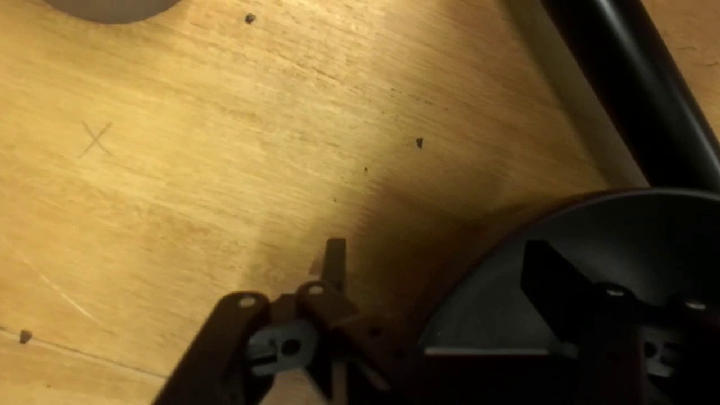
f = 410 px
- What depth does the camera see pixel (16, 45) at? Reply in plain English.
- The camera is separated from pixel (16, 45) by 6.7in.
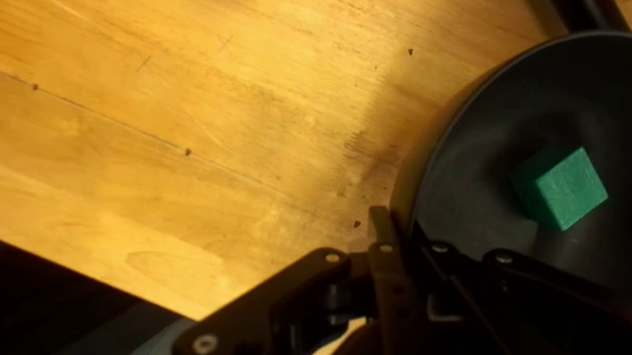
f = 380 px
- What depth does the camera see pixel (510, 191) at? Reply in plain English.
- The camera is separated from pixel (510, 191) by 8.5in.
